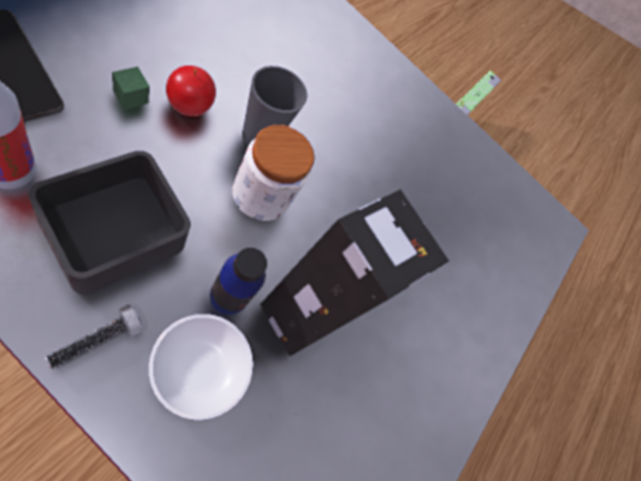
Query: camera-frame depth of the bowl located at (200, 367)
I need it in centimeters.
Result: Estimated at 47.8 centimeters.
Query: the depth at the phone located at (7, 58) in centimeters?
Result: Looks like 52.6 centimeters.
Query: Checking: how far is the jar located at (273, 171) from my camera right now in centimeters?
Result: Approximately 48.1 centimeters.
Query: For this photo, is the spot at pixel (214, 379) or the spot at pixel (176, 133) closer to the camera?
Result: The spot at pixel (214, 379) is closer.
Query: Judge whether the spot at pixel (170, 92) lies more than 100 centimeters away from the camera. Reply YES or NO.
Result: NO.
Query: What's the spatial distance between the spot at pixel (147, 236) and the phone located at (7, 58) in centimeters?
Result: That's roughly 26.8 centimeters.
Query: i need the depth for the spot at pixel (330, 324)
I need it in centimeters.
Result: Its depth is about 41.3 centimeters.
